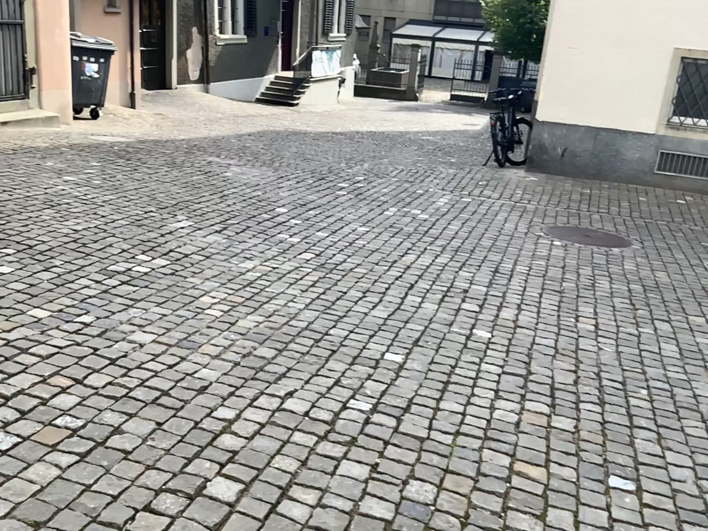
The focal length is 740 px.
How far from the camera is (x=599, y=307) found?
15.9 feet

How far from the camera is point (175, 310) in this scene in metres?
3.83

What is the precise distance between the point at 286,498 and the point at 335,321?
1.72 meters

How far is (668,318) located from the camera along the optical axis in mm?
4820

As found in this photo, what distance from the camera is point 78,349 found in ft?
10.5

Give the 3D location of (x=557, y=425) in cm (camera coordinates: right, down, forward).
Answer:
(84, 66, 312)

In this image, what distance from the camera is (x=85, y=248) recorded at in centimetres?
470

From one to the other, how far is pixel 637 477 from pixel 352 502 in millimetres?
1129

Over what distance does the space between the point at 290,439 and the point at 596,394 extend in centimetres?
157

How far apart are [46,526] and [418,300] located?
9.25 ft

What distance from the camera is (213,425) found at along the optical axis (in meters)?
2.71

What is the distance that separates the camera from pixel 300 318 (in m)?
3.98

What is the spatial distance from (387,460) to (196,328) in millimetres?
1389

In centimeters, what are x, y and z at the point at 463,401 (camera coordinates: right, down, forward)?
(47, 58, 321)

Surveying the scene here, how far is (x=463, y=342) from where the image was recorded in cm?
393

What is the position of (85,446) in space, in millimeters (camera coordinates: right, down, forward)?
(-902, 609, 2456)

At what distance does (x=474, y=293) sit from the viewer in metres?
4.80
